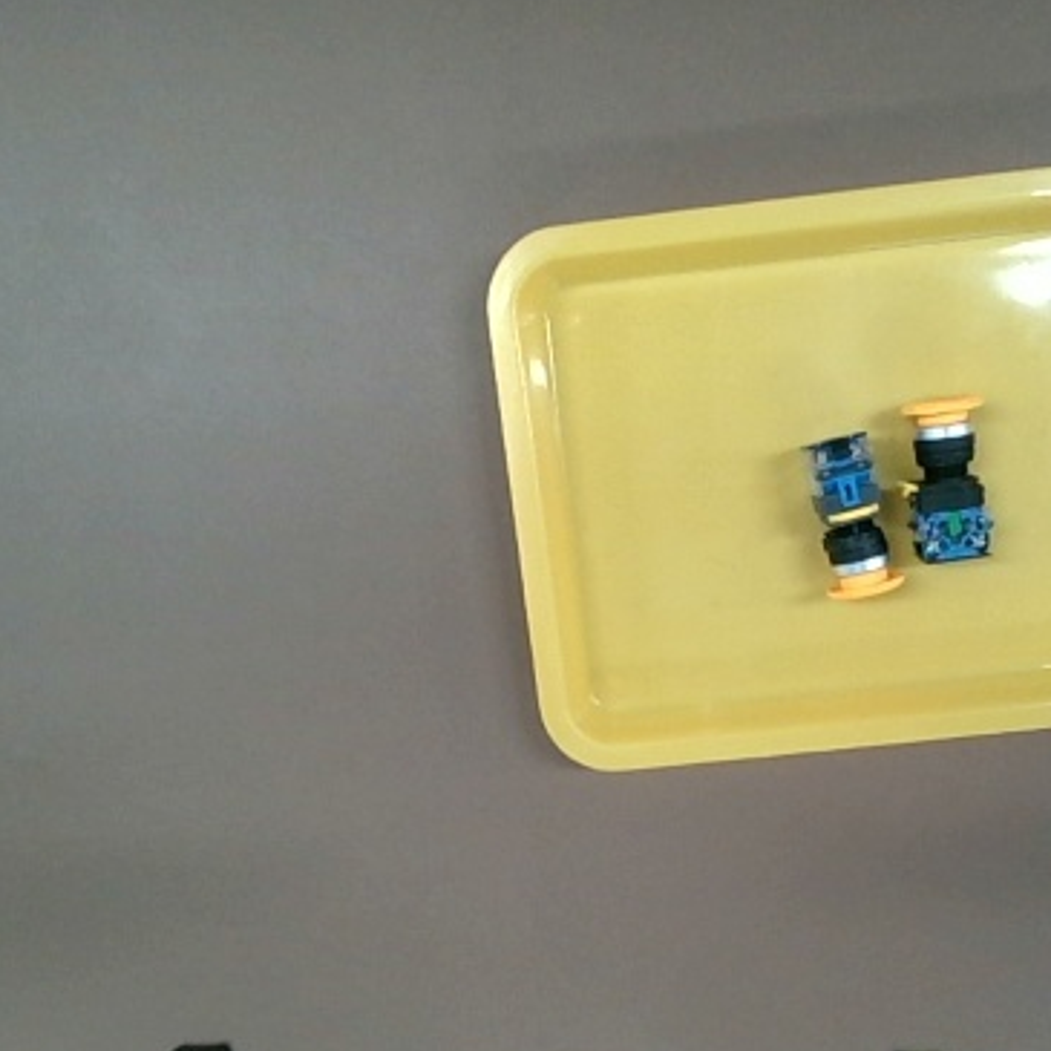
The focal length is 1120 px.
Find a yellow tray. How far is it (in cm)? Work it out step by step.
Location: (675, 349)
Edge pixels: (836, 195), (897, 741)
Size in pixels = sqrt((897 - 836)^2 + (741 - 195)^2) = 549 px
Real size ≈ 26.5 cm
Depth = focal length * real size / size in pixels = 1120 * 26.5 / 549 = 54.1 cm
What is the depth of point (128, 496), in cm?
57.5
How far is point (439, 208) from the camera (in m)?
0.54
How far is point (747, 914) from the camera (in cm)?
61.2
